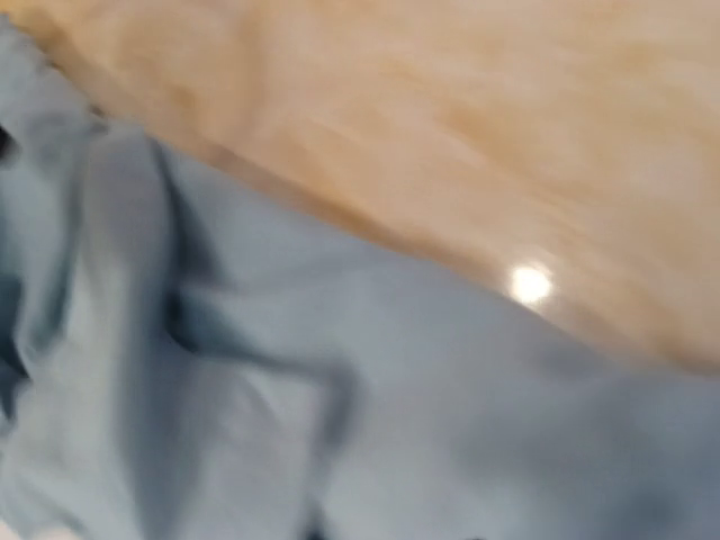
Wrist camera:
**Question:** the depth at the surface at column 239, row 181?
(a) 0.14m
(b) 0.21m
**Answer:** (b) 0.21m

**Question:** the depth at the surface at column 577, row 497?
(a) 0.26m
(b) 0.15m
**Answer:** (b) 0.15m

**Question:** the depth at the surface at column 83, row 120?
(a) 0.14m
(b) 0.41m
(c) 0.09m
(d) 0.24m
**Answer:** (d) 0.24m

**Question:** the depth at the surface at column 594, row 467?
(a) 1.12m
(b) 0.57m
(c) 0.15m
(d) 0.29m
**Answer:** (c) 0.15m

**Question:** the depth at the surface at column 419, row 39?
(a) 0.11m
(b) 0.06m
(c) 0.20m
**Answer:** (c) 0.20m

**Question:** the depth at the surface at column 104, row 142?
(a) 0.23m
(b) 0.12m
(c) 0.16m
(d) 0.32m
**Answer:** (a) 0.23m

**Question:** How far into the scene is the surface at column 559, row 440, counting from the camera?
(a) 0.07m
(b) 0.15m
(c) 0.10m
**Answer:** (b) 0.15m

